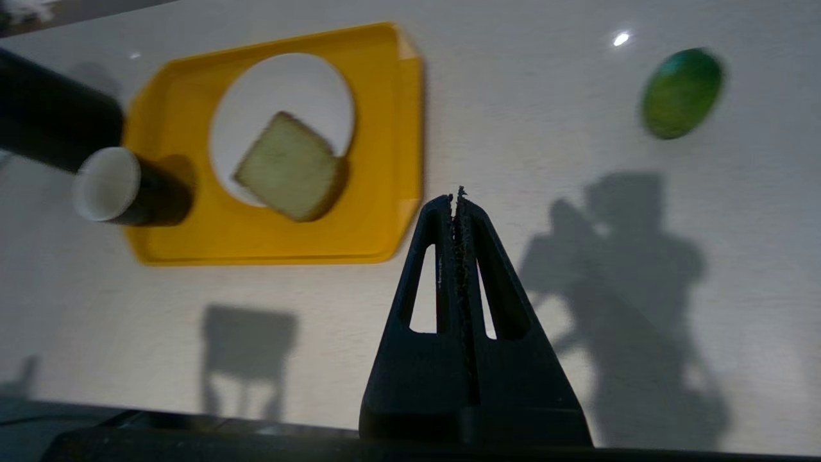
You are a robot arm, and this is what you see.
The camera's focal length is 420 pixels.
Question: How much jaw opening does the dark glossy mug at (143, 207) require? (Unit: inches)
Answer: 3.2 inches

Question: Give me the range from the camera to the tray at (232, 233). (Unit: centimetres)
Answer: 53.7 centimetres

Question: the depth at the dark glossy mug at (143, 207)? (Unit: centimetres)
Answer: 48.9 centimetres

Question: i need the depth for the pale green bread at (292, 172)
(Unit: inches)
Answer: 19.1 inches

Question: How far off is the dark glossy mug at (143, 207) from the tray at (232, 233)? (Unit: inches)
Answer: 4.0 inches

